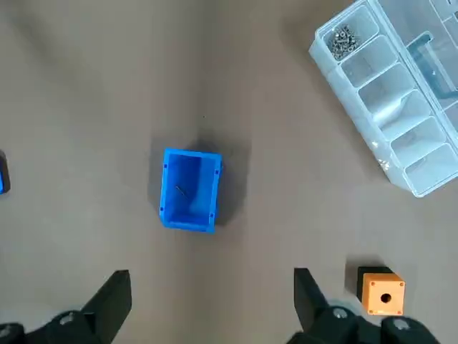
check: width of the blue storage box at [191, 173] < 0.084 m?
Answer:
no
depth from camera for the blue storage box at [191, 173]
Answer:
0.623 m
